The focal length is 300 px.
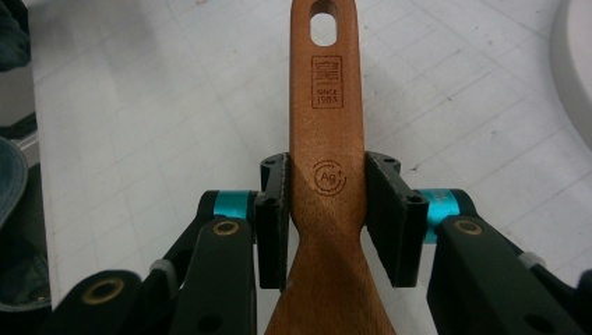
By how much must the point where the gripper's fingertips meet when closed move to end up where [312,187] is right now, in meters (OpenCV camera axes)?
(-0.004, -0.001, -0.028)

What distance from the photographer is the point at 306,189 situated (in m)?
0.09

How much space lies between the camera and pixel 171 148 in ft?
0.57

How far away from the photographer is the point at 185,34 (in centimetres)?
21.6

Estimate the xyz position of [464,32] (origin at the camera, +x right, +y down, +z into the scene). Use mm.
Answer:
(88, -70, 158)

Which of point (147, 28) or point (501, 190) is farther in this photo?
point (147, 28)

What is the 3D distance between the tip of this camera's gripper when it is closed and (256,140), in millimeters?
61

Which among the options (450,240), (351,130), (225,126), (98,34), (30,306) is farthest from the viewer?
(98,34)

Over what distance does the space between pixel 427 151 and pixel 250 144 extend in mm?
87

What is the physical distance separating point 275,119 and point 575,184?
13.2 cm

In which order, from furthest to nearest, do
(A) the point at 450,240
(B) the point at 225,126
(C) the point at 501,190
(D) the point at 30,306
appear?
(D) the point at 30,306 > (B) the point at 225,126 > (C) the point at 501,190 > (A) the point at 450,240

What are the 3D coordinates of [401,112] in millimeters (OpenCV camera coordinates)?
(51, -26, 147)

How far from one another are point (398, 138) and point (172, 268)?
0.369 feet

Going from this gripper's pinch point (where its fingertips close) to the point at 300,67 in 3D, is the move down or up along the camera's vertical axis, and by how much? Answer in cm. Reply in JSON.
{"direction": "up", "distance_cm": 3.7}

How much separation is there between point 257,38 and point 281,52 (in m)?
0.02

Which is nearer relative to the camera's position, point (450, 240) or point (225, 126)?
point (450, 240)

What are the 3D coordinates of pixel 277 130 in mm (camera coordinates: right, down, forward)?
(-10, -19, 160)

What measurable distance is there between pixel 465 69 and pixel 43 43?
324 mm

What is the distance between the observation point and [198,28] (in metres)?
0.21

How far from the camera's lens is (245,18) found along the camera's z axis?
0.678 ft

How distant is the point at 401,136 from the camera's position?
0.14 metres

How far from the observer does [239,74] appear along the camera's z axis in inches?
7.28

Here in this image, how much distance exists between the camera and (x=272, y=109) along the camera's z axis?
167mm

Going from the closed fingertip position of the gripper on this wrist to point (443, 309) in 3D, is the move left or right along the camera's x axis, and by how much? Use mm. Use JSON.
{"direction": "right", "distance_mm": 23}

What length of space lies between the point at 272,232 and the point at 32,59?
0.30 m

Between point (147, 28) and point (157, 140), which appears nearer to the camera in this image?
point (157, 140)

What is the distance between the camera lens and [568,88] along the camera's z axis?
126mm
